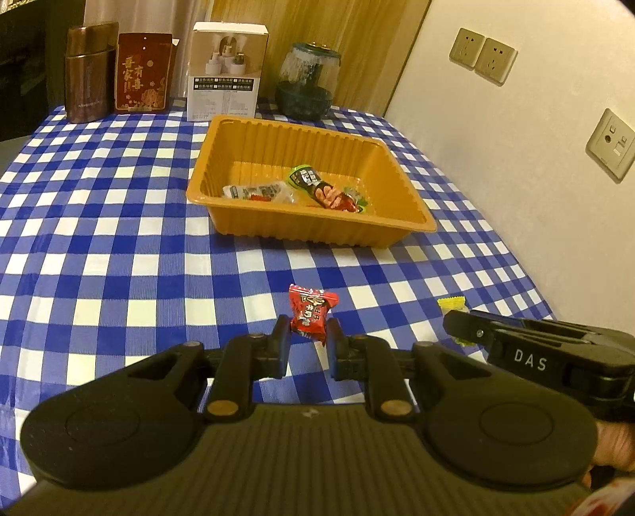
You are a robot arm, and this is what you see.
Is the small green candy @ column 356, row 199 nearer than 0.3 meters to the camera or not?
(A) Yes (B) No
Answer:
(B) No
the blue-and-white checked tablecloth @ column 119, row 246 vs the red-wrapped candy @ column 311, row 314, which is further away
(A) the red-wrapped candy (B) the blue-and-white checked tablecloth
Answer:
(B) the blue-and-white checked tablecloth
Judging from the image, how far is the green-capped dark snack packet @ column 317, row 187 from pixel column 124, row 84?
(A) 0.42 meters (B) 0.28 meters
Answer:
(A) 0.42 meters
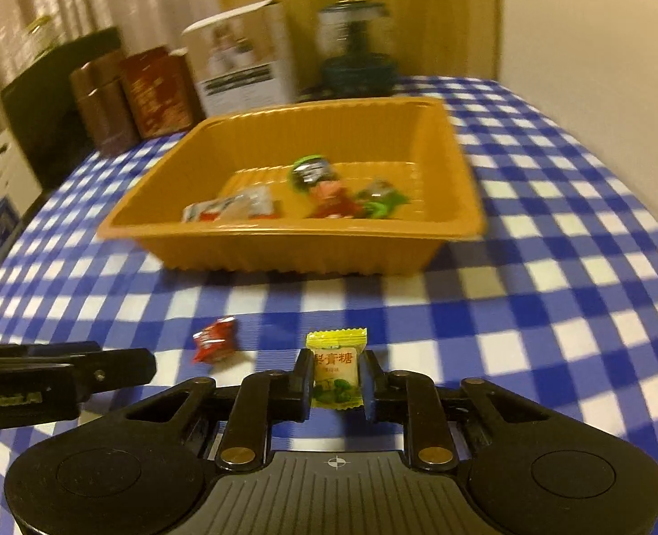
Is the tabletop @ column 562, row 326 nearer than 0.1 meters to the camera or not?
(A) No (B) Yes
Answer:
(A) No
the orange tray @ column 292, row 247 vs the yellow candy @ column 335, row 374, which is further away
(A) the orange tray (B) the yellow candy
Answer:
(A) the orange tray
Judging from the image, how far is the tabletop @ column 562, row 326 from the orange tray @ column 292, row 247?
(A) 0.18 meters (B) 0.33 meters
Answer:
(A) 0.18 meters
